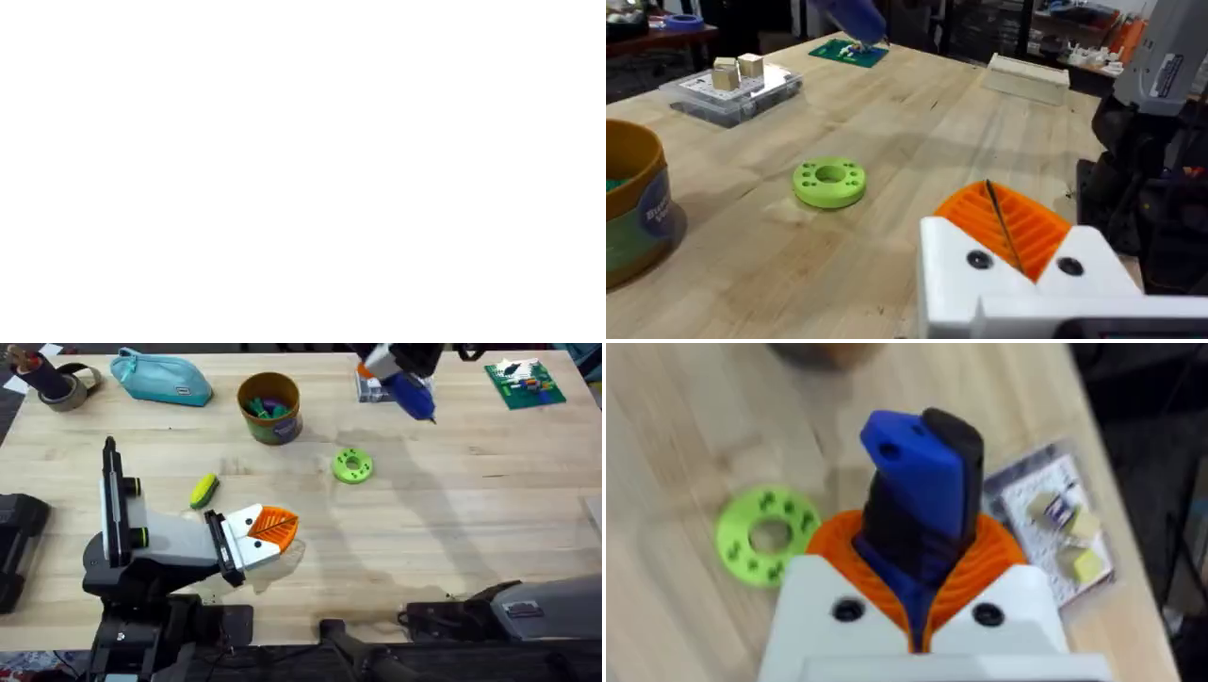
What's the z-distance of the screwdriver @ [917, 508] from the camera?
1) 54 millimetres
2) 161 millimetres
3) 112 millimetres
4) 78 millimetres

2

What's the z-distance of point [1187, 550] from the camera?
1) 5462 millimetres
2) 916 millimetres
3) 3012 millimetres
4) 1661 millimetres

4

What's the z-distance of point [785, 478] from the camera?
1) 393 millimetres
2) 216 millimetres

1

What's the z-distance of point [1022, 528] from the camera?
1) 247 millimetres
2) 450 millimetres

2

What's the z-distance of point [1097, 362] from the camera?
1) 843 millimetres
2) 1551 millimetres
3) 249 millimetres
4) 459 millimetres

2

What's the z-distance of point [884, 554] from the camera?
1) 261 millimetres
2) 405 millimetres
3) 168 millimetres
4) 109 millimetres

3

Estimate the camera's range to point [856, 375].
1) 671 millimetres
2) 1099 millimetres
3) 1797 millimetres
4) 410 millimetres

4

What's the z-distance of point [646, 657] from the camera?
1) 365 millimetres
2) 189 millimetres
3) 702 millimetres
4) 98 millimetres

1

